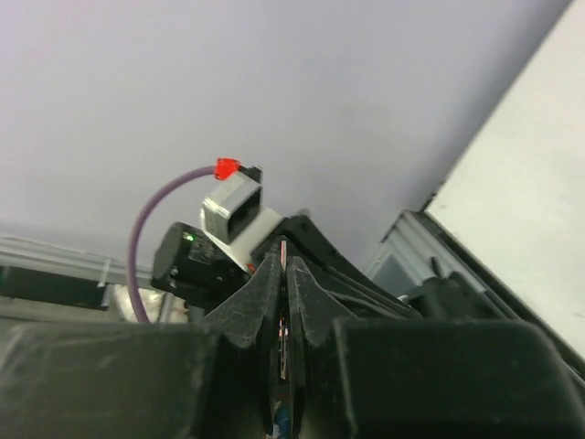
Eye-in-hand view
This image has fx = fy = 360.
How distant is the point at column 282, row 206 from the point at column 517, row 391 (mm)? Somewhere around 665mm.
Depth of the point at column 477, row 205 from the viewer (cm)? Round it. That's 63cm.
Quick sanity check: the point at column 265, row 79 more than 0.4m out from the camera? Yes
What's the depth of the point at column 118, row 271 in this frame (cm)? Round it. Roughly 65cm.
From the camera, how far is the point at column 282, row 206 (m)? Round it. Maybe 0.69m.
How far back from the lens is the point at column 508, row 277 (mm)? Roughly 548mm.
